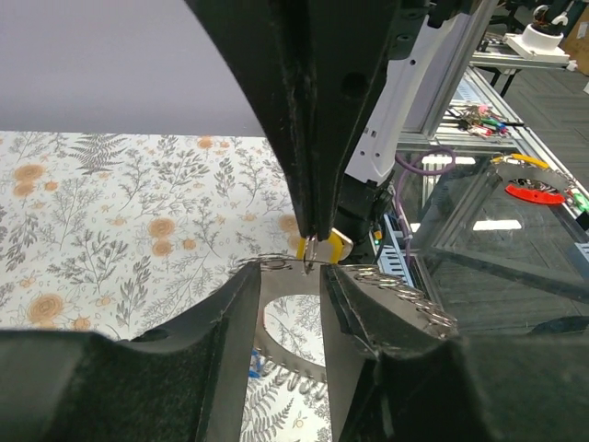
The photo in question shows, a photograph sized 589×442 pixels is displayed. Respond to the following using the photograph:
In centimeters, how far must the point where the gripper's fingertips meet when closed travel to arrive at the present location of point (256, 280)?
2.0

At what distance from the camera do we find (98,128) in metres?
0.73

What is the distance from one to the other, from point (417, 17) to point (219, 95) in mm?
655

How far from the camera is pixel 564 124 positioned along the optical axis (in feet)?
8.88

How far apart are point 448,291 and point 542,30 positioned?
108.5 cm

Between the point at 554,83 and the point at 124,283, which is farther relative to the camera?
the point at 554,83

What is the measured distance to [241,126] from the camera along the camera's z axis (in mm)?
769

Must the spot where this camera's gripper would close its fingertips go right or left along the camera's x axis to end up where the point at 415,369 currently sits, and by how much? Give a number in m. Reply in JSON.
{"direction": "right", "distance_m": 0.018}

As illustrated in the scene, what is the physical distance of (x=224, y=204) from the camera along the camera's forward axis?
1.981ft

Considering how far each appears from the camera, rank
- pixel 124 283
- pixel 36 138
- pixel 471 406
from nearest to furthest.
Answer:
pixel 471 406 < pixel 124 283 < pixel 36 138

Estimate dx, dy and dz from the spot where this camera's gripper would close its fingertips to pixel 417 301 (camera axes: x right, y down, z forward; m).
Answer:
(0.060, 0.017, 0.018)

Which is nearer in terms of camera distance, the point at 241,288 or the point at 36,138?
the point at 241,288

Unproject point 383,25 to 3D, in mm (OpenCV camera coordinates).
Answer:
(20, -46, 81)

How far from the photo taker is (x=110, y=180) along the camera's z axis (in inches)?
24.02

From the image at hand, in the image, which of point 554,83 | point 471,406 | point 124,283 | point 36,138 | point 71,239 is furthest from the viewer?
point 554,83

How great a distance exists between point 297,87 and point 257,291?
7.5cm

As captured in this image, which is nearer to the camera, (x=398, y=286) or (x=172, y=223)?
(x=398, y=286)

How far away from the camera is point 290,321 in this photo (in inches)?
18.75

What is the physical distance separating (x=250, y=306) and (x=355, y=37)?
0.09 meters

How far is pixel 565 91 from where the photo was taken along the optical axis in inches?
122.85

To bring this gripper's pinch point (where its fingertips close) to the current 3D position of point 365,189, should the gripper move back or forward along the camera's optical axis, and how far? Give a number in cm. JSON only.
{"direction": "forward", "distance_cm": 31.1}

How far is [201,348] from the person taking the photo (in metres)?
0.06

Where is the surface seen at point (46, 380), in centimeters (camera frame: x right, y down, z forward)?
(-2.2, 1.3, 3.1)

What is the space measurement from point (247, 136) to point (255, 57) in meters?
0.67

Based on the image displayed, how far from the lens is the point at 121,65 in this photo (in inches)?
25.54

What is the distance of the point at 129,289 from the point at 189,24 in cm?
45.5

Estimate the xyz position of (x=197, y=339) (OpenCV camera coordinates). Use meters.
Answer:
(-0.019, 0.022, 0.069)
